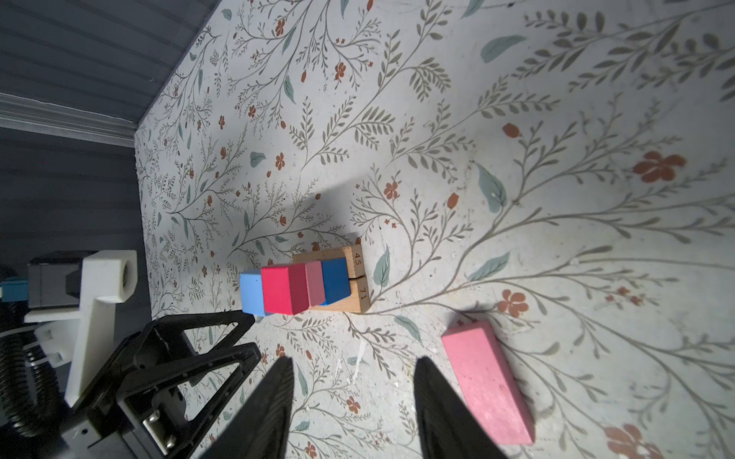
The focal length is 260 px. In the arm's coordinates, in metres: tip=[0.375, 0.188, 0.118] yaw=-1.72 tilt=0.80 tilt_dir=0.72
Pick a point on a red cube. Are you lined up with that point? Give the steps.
Red cube: pixel (284, 278)
Spot straight below the gripper: (446, 302)
Offset right in the picture ≈ -0.079 m
Offset up in the picture ≈ 0.020 m
Picture right, in the arm's axes = (cos(yaw), sin(yaw)) = (cos(-1.72), sin(-1.72)) = (-0.149, -0.989)
Picture up, in the arm's axes = (-sin(yaw), cos(yaw)) = (0.989, -0.149)
Move = offset right × picture right + offset up × picture up = -0.079 × (-0.149, -0.989) + 0.020 × (0.989, -0.149) = (0.032, 0.075) m
Target = tip + move = (0.375, 0.188) + (0.032, 0.075) = (0.407, 0.263) m
Length of the move = √(0.032² + 0.075²) = 0.082 m
Lined up (within 0.02 m)? 0.082 ≥ 0.02, so no
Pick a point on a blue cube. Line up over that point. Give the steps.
Blue cube: pixel (335, 278)
Spot straight below the gripper: (446, 302)
Offset right in the picture ≈ -0.075 m
Offset up in the picture ≈ 0.013 m
Picture right, in the arm's axes = (cos(yaw), sin(yaw)) = (cos(-1.72), sin(-1.72)) = (-0.149, -0.989)
Picture up, in the arm's axes = (-sin(yaw), cos(yaw)) = (0.989, -0.149)
Move = offset right × picture right + offset up × picture up = -0.075 × (-0.149, -0.989) + 0.013 × (0.989, -0.149) = (0.024, 0.072) m
Target = tip + move = (0.375, 0.188) + (0.024, 0.072) = (0.399, 0.260) m
Length of the move = √(0.024² + 0.072²) = 0.076 m
Lined up before moving (within 0.02 m)? 0.076 ≥ 0.02, so no
